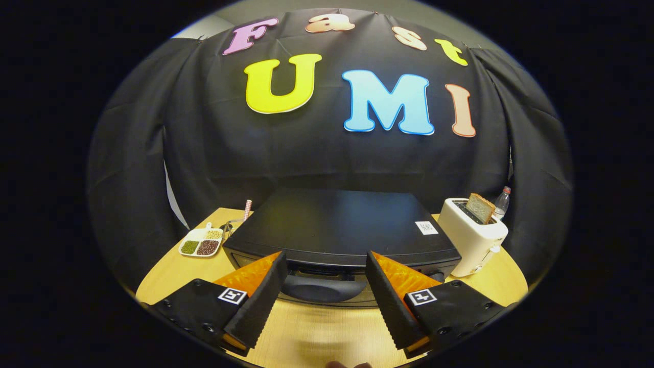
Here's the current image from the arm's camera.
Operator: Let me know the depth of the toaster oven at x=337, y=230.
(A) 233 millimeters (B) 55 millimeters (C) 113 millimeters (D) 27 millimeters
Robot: A
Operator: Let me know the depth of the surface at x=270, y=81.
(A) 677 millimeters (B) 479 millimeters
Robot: B
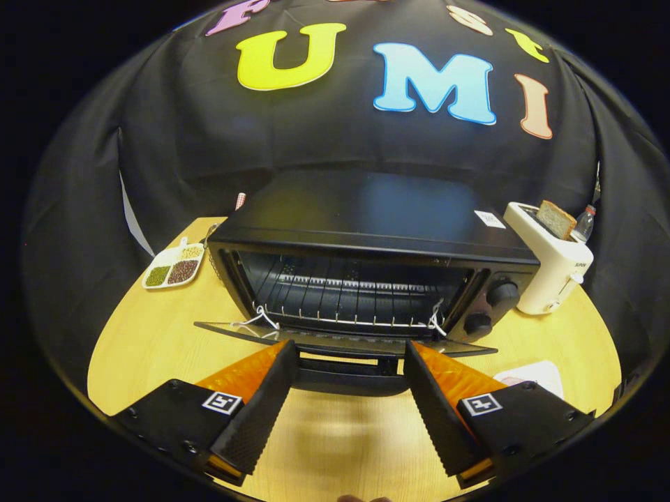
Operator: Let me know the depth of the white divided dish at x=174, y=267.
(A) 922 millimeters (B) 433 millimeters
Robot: B
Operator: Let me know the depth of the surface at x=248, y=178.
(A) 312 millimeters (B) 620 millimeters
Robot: B
